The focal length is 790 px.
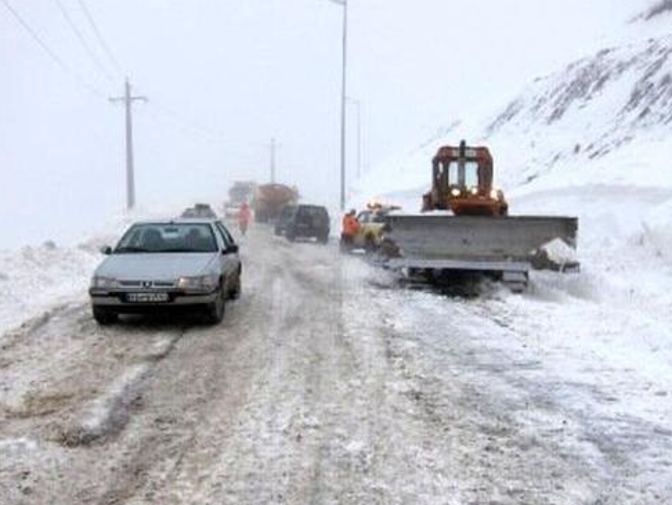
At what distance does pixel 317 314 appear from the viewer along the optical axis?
41.2ft

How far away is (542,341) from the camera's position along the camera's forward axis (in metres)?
10.3

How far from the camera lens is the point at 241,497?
16.5 feet

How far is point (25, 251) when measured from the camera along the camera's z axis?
19663mm

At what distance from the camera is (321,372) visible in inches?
333

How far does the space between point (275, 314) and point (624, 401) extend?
636 cm

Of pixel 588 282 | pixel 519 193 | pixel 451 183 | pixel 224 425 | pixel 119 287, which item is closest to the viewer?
pixel 224 425

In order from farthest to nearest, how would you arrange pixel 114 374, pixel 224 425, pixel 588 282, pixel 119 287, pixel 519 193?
pixel 519 193 > pixel 588 282 > pixel 119 287 > pixel 114 374 > pixel 224 425

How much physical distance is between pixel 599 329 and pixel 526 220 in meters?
5.03

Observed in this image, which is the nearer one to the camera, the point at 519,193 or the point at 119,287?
the point at 119,287

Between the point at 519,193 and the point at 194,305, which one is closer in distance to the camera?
the point at 194,305

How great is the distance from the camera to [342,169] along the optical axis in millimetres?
43232

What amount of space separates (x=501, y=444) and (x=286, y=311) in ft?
23.1

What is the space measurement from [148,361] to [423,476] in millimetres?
4535

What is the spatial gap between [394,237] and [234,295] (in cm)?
402

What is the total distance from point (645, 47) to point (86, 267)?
104 ft

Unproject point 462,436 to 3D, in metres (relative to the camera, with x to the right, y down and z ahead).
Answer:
(1.01, 1.47, 6.29)

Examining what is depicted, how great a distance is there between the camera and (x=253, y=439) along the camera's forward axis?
20.3ft

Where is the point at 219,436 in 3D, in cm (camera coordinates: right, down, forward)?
(-92, 146, 626)

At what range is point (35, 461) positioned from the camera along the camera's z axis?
18.6ft

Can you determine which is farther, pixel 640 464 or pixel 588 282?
pixel 588 282

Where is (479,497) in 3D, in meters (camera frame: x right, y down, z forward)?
(0.91, 1.56, 5.03)

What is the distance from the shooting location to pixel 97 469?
18.1 feet
